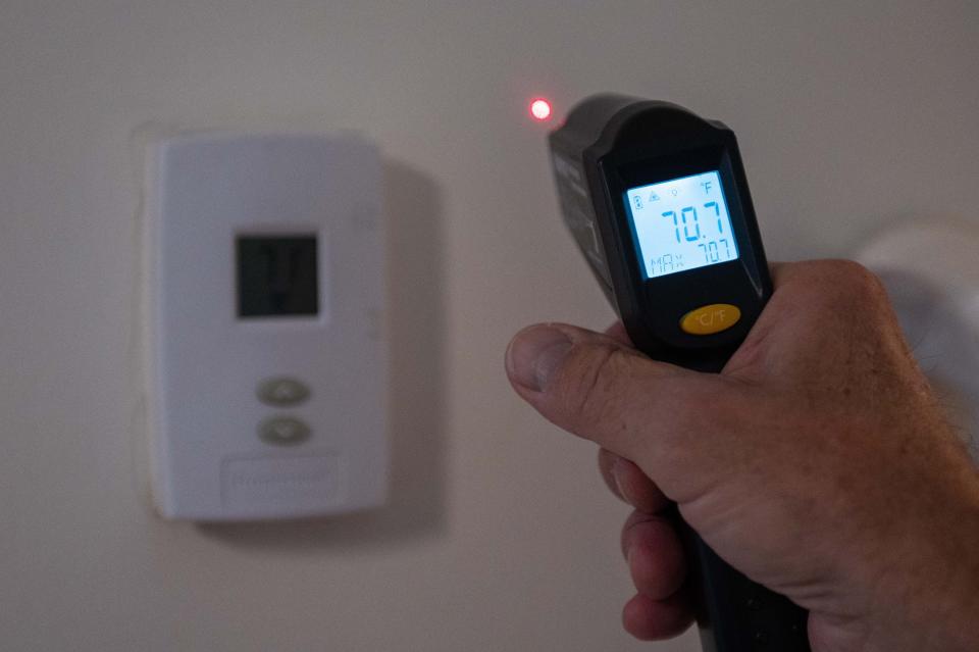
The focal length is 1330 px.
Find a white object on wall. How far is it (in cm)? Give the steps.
Location: (264, 324)
Opposite edges: (261, 135), (267, 517)
Span in the image = √((267 − 261)² + (517 − 135)²) = 382 px
Real span ≈ 11.1 cm
Distance from the camera = focal length × real span ÷ span in the image = 1330 × 11.1 ÷ 382 = 38.6 cm
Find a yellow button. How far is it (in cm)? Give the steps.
Location: (711, 318)
Opposite edges: (680, 326), (740, 312)
Span in the image = √((740 − 680)² + (326 − 312)²) = 62 px
Real span ≈ 1.6 cm
Distance from the camera = focal length × real span ÷ span in the image = 1330 × 1.6 ÷ 62 = 34.3 cm
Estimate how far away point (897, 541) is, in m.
0.326
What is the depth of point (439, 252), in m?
0.412
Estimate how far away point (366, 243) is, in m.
0.389
